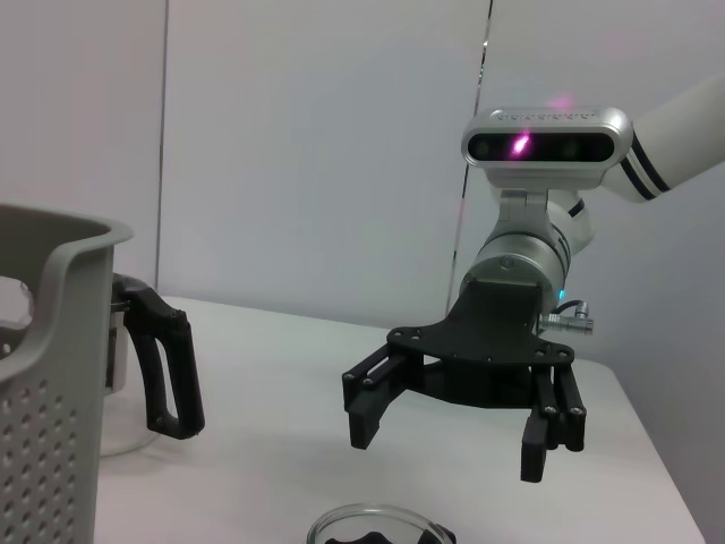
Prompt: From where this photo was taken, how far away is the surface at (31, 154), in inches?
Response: 26 in.

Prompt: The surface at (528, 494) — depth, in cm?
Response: 51 cm.

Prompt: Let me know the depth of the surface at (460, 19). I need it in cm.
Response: 81 cm.

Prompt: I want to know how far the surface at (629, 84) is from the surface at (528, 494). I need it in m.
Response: 0.51 m.

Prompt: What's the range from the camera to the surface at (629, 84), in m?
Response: 0.79 m.

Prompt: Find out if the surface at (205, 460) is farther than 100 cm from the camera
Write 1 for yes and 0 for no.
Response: 0

